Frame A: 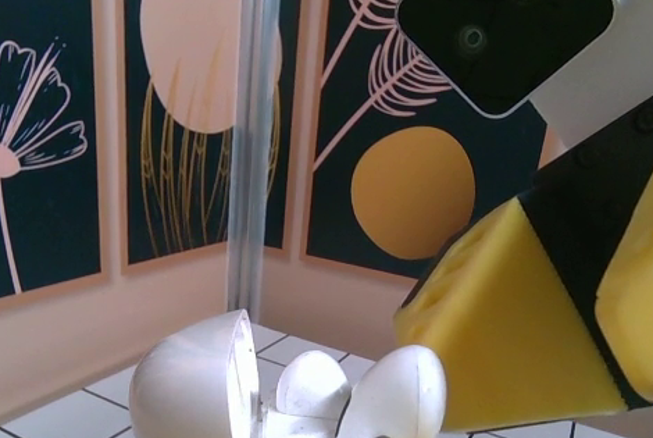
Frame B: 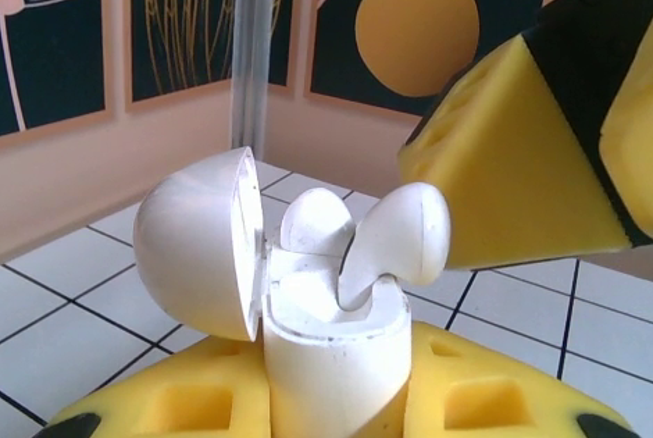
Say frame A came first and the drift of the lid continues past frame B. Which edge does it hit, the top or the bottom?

The top

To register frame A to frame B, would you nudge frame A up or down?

Up

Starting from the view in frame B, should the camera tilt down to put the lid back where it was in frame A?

No

